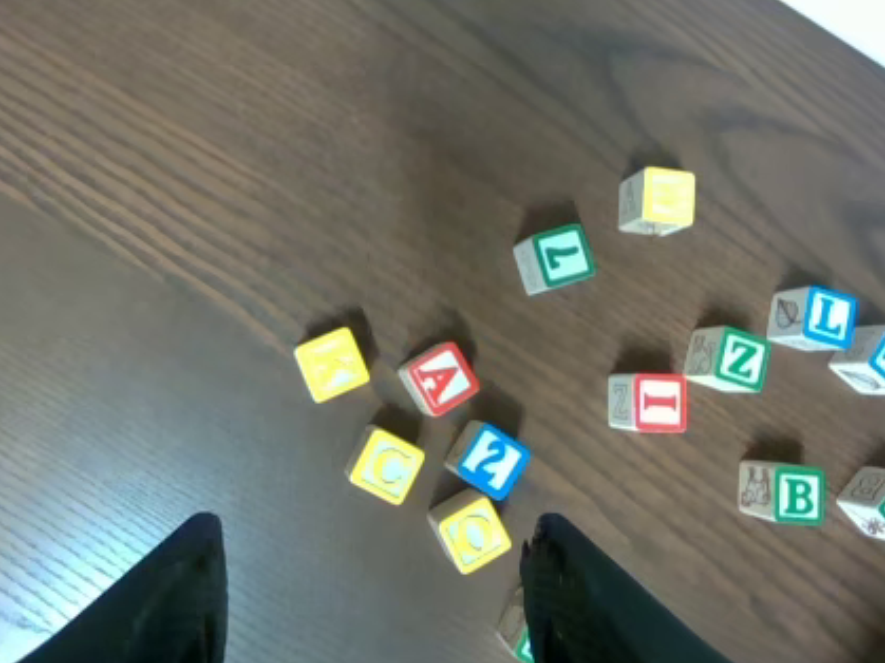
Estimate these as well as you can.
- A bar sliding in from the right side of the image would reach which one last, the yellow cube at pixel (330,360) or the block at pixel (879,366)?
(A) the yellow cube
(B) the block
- (A)
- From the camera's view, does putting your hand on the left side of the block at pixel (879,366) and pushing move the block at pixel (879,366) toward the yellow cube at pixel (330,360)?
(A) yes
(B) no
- (B)
